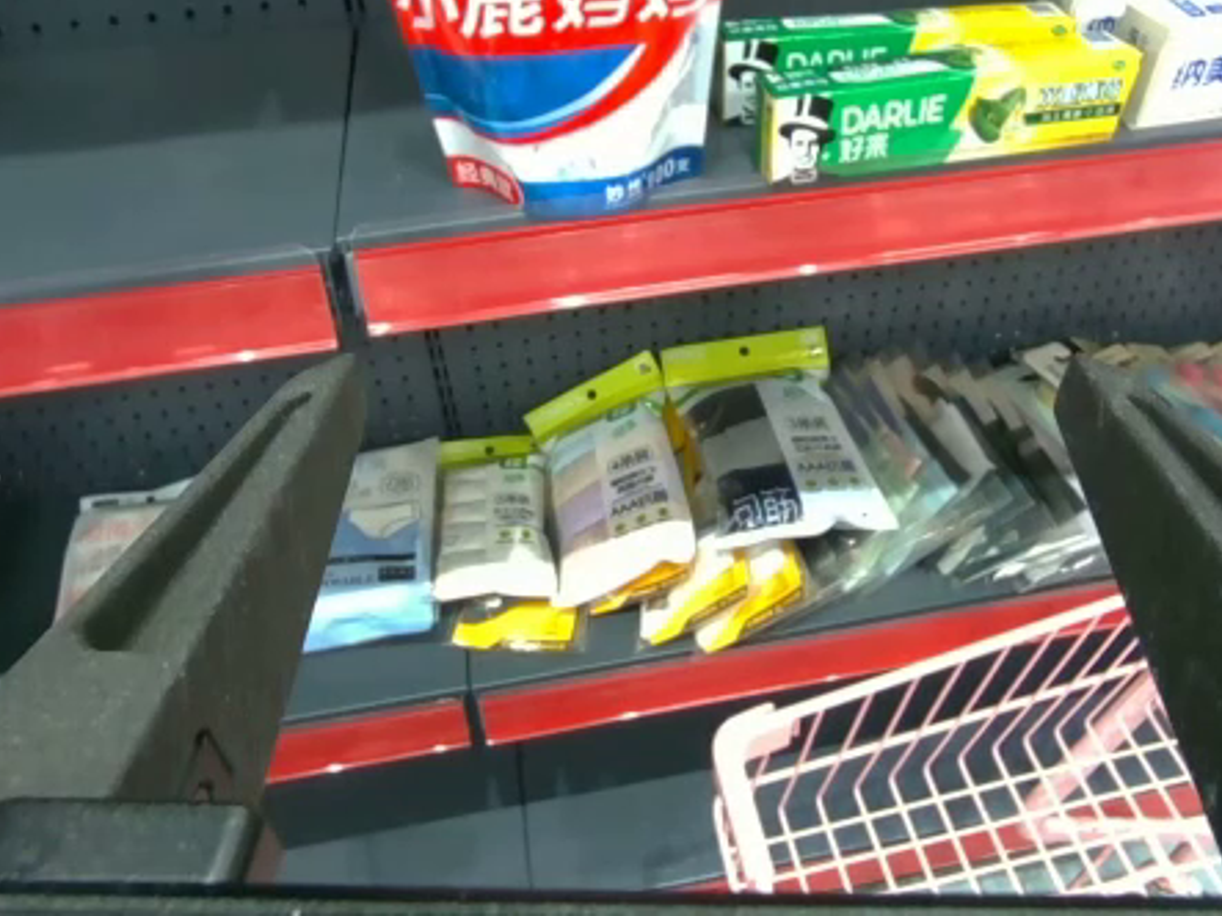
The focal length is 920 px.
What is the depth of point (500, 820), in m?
1.045
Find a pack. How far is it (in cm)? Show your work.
Position in the image: (558, 15)
Edge pixels: (415, 70), (713, 70)
Apparent size = 713 - 415 = 298 px
True size ≈ 13.1 cm
Depth = focal length * true size / apparent size = 920 * 13.1 / 298 = 40.4 cm
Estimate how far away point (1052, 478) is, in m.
0.839
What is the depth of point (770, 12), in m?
0.679
